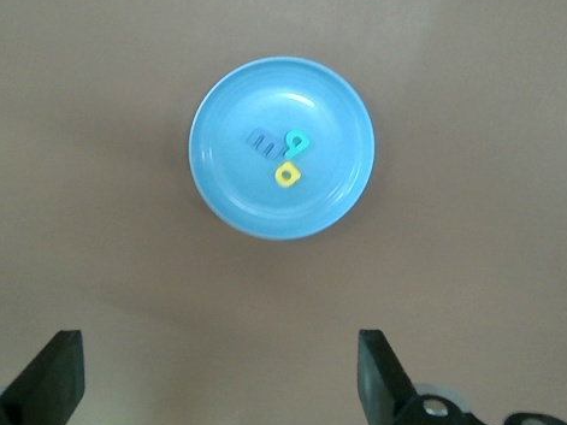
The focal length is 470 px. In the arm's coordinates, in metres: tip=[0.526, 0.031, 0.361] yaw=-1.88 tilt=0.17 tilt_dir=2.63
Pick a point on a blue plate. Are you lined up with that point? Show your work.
Blue plate: at (284, 143)
Spot straight below the gripper: (253, 138)
Offset right in the picture ≈ 0.034 m
Offset up in the picture ≈ -0.007 m
Picture right, in the arm's axes = (cos(yaw), sin(yaw)) = (cos(-1.88), sin(-1.88)) = (-0.304, -0.953)
Picture up, in the arm's axes = (-sin(yaw), cos(yaw)) = (0.953, -0.304)
Move = offset right × picture right + offset up × picture up = 0.034 × (-0.304, -0.953) + (-0.007) × (0.953, -0.304) = (-0.017, -0.030) m
Goal = tip + move = (0.526, 0.031) + (-0.017, -0.030) = (0.509, 0.001) m
Distance to move = √((-0.017)² + (-0.030)²) = 0.034 m
Lined up (within 0.02 m)? 0.034 ≥ 0.02, so no
